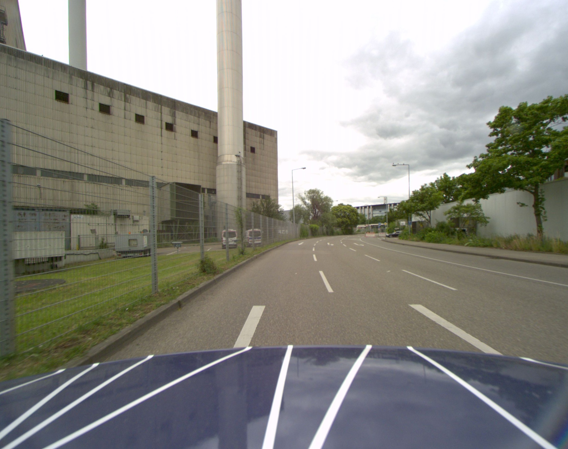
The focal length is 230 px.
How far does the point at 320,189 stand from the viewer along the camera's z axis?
2846 inches

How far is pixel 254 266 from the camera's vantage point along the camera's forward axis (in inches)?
422

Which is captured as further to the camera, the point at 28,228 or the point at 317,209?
the point at 317,209

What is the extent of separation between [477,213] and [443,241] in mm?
3839

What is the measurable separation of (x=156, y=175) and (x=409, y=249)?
4474 cm

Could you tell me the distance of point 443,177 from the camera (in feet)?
131

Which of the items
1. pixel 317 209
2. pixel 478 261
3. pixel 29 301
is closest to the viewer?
pixel 29 301

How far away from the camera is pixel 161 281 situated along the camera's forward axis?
7.99 meters

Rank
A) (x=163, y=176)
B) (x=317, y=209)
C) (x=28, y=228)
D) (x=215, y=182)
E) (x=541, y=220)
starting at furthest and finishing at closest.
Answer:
(x=317, y=209), (x=215, y=182), (x=163, y=176), (x=28, y=228), (x=541, y=220)

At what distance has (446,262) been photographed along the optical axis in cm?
1160

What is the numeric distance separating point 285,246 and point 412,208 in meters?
18.8

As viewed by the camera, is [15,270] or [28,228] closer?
[15,270]

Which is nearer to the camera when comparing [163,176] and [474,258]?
[474,258]

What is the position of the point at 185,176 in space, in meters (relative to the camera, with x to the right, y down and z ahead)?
(-20.20, -9.89, 48.72)

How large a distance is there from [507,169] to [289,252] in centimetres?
1457

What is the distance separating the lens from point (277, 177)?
216ft

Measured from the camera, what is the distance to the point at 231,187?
4683 cm

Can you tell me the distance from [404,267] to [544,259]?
7374mm

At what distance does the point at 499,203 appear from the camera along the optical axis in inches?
785

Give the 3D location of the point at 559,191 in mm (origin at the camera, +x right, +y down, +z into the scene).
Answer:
(18106, -2144, 14733)

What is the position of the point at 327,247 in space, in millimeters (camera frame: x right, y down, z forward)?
(4158, 2208, 21817)

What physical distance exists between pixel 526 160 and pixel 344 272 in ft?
46.5

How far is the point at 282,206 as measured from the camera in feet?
179
